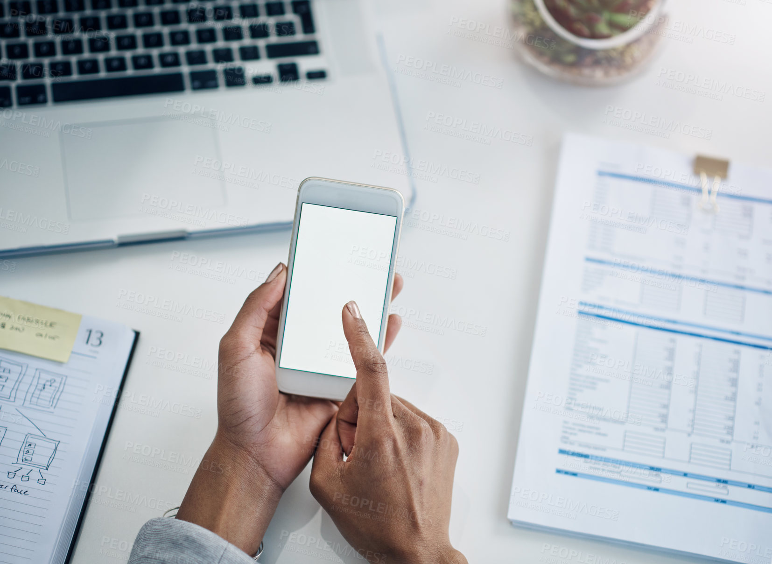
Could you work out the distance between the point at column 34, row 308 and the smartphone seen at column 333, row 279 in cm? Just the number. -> 19.5
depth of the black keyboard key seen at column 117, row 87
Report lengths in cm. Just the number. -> 46.9
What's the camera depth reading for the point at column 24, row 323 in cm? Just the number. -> 44.3
